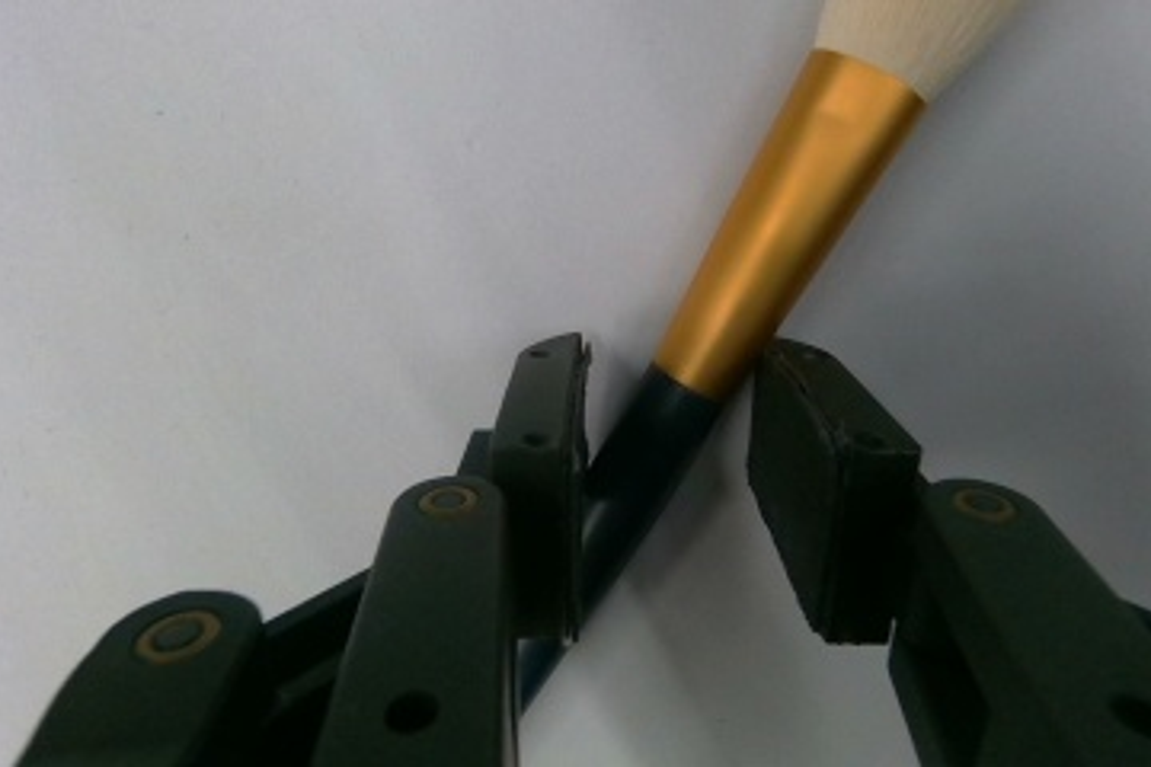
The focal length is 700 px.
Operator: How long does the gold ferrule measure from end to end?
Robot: That's around 0.045 meters.
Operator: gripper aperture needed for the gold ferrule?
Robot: About 0.014 meters, judging by the image.
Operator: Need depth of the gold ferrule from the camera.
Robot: It's about 0.085 meters away.
